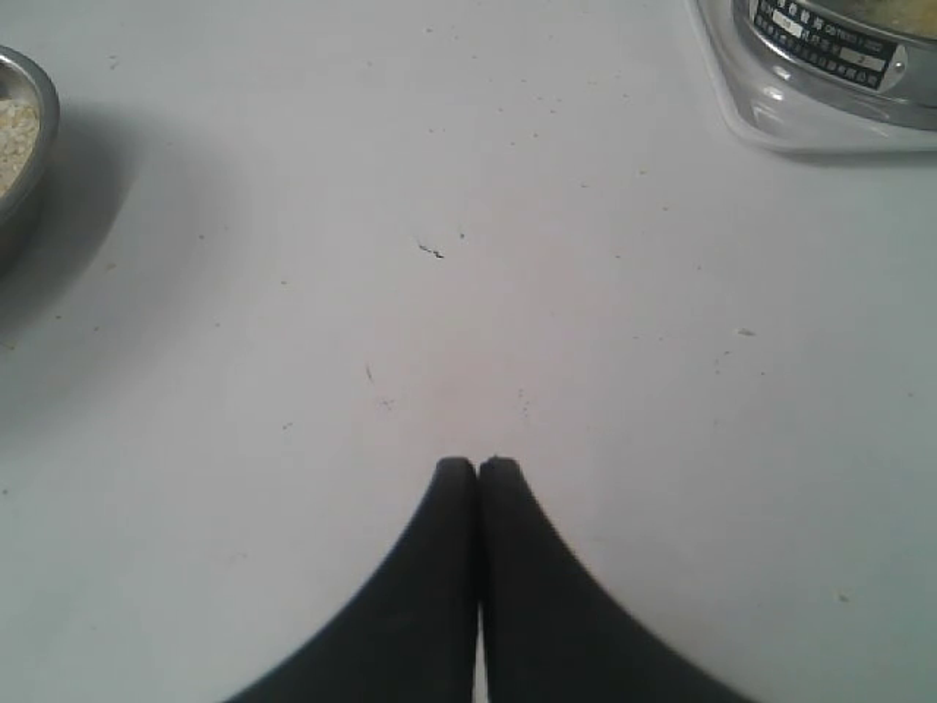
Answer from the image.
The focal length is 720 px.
1. Would reaching the steel bowl located at x=24, y=81 require the gripper fingertips to move farther than 0.86 m in a straight line? Answer in JSON.
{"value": false}
2. Seen from the wrist camera, is moving the black label located at x=846, y=54 toward the steel bowl located at x=24, y=81 a move to the right or to the left? Answer in JSON.
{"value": "left"}
3. Would the gripper fingertips overshoot the black label located at x=846, y=54 given a forward move of 0.2 m? Answer in JSON.
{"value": false}
